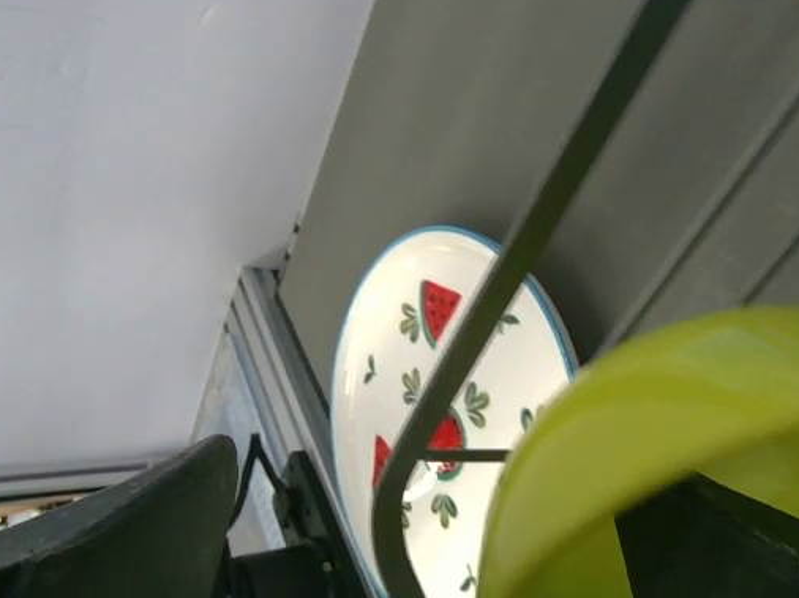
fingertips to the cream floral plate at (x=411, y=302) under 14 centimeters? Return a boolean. false
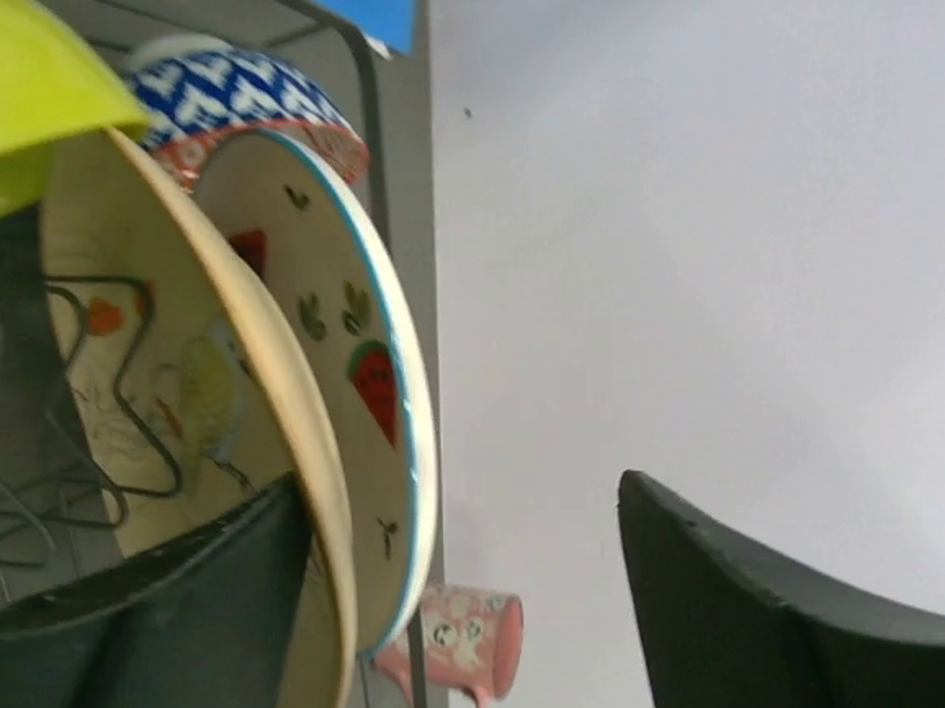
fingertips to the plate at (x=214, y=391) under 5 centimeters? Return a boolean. false
